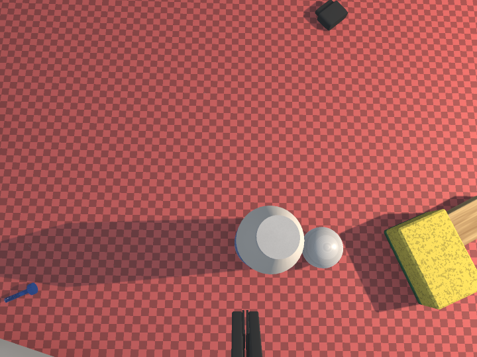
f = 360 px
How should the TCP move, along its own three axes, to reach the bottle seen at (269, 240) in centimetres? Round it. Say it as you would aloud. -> Two centimetres to the right, zero centimetres up, eight centimetres forward.
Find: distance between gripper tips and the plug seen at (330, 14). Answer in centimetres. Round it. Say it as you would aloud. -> Forty centimetres.
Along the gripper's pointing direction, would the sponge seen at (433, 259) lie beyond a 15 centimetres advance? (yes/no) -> Yes.
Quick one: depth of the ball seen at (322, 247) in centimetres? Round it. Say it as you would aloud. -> Thirty-six centimetres.
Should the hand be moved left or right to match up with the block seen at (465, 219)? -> Right.
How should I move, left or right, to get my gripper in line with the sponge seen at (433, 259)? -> Right.
